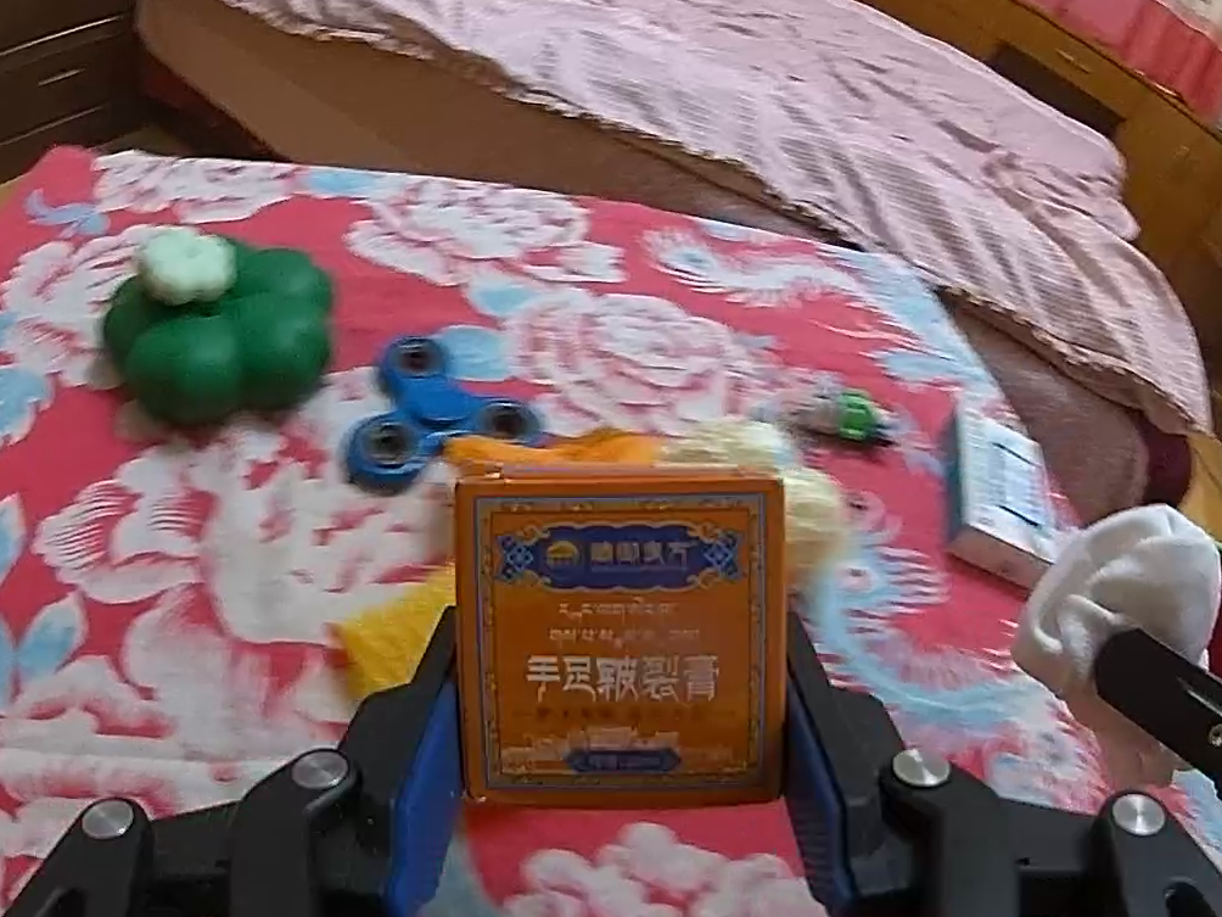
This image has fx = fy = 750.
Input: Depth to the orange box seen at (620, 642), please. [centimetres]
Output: Close to 9.6 cm.
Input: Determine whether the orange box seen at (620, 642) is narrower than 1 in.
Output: No.
